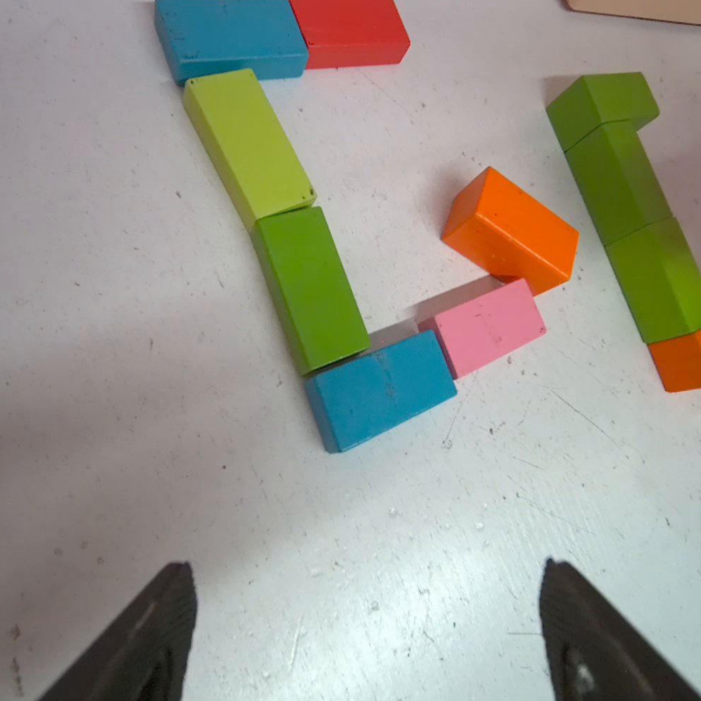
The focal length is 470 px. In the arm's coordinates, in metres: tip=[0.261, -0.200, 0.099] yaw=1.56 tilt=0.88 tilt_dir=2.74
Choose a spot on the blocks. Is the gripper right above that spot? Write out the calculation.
Blocks: pixel (307, 280)
Going straight down, the gripper lands at: (264, 548)
Gap right in the picture ~ 0.007 m
Gap up in the picture ~ 0.093 m
Picture right, in the arm's axes = (cos(yaw), sin(yaw)) = (cos(1.56), sin(1.56)) = (0.011, 1.000)
Picture up, in the arm's axes = (-sin(yaw), cos(yaw)) = (-1.000, 0.011)
Move = gap right * picture right + gap up * picture up = 0.007 * (0.011, 1.000) + 0.093 * (-1.000, 0.011) = (-0.093, 0.008) m
Target = tip + move = (0.261, -0.200) + (-0.093, 0.008) = (0.168, -0.192) m
Length of the move = sqrt((-0.093)**2 + 0.008**2) = 0.093 m
Lined up (within 0.02 m)? 0.093 >= 0.02, so no
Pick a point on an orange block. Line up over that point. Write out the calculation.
Orange block: pixel (514, 228)
Going straight down, the gripper lands at: (264, 548)
Gap right in the picture ~ 0.103 m
Gap up in the picture ~ 0.127 m
Picture right, in the arm's axes = (cos(yaw), sin(yaw)) = (cos(1.56), sin(1.56)) = (0.011, 1.000)
Picture up, in the arm's axes = (-sin(yaw), cos(yaw)) = (-1.000, 0.011)
Move = gap right * picture right + gap up * picture up = 0.103 * (0.011, 1.000) + 0.127 * (-1.000, 0.011) = (-0.126, 0.104) m
Target = tip + move = (0.261, -0.200) + (-0.126, 0.104) = (0.135, -0.096) m
Length of the move = sqrt((-0.126)**2 + 0.104**2) = 0.163 m
Lined up before the move (within 0.02 m)? 0.163 >= 0.02, so no
